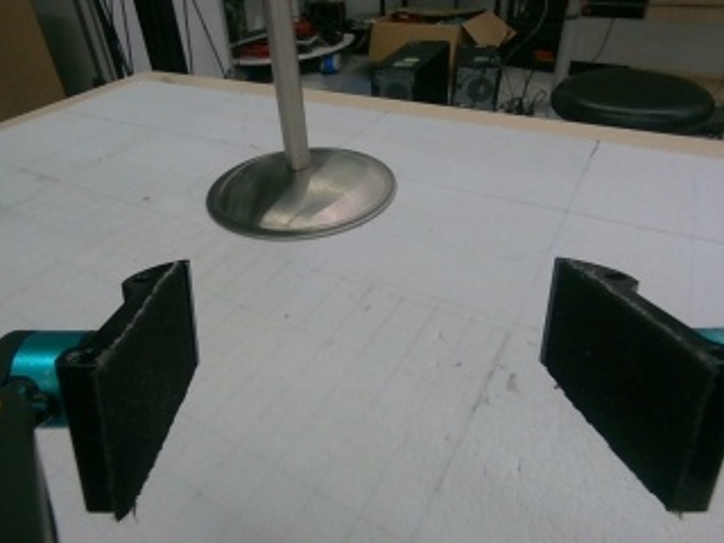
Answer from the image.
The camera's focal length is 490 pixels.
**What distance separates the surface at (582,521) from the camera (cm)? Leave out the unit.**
17.9

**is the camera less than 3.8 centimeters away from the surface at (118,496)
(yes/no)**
No.

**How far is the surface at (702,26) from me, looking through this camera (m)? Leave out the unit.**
1.669

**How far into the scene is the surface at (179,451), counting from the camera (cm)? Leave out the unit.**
20.1

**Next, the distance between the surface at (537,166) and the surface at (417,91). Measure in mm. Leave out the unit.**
1471

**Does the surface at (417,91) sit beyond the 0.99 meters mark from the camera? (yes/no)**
Yes.

